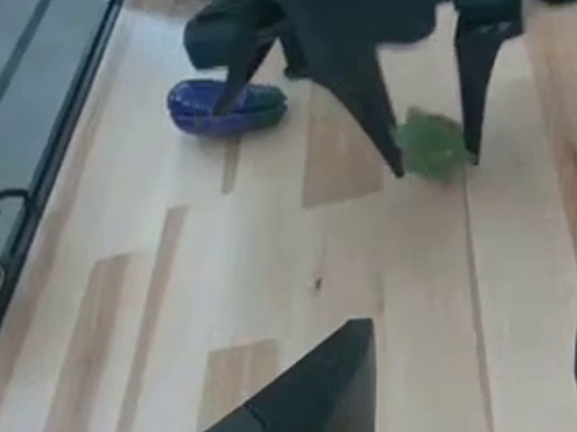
Is the spot at pixel (358, 387) less than 5 centimetres from the camera? Return JSON. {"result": false}
From the camera, how far is the spot at pixel (27, 232)? I need it in centimetres. Return JSON. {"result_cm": 45.4}
Depth to the spot at pixel (309, 145), please. I need it in centimetres. Return JSON. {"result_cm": 39.2}
